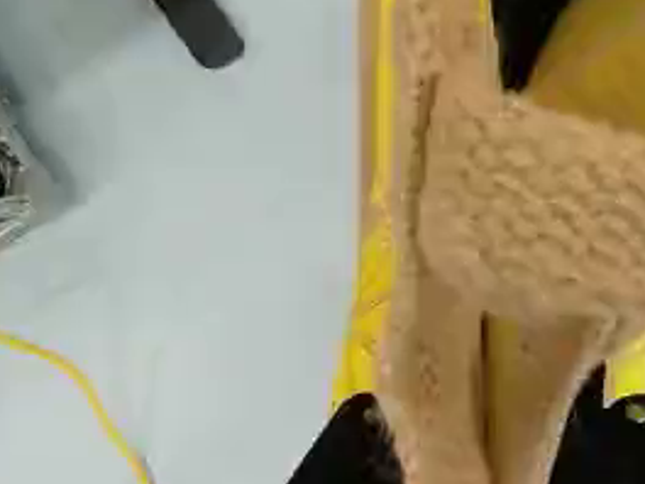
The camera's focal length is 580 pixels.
(1) For this image, determine the depth of the spot at 18,64. In inches, please. Reply in plain English.
Solution: 39.1 inches from the camera.
(2) For this image, determine the depth of the spot at 62,453. In inches, please. Reply in plain English.
Solution: 43.6 inches from the camera.
(3) For this image, determine the depth of the spot at 103,316. In inches, please. Reply in plain English.
Solution: 41.1 inches from the camera.
